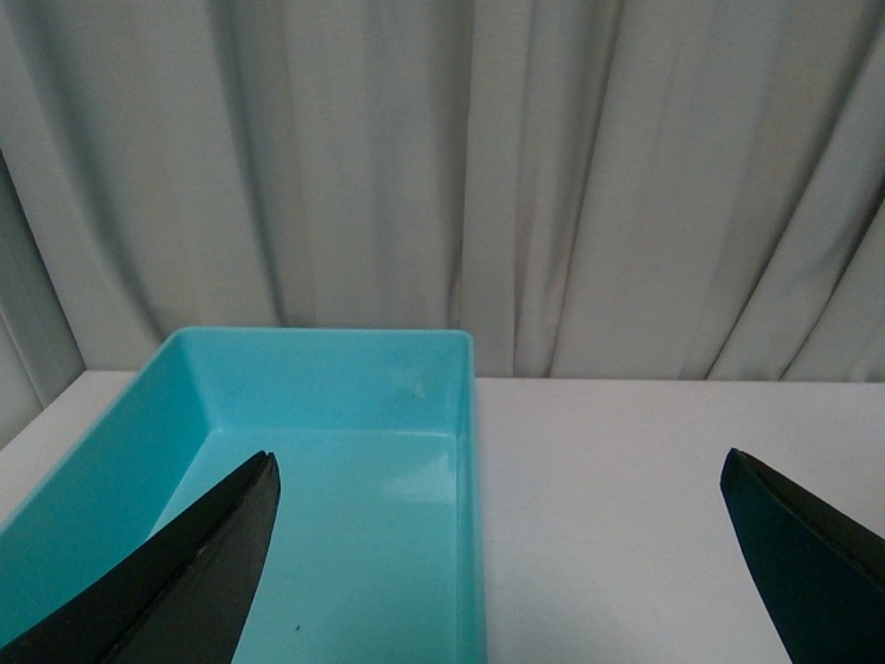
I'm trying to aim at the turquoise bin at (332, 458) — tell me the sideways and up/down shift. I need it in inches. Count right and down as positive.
[-3.9, 9.6]
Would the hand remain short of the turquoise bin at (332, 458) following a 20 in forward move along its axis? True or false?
false
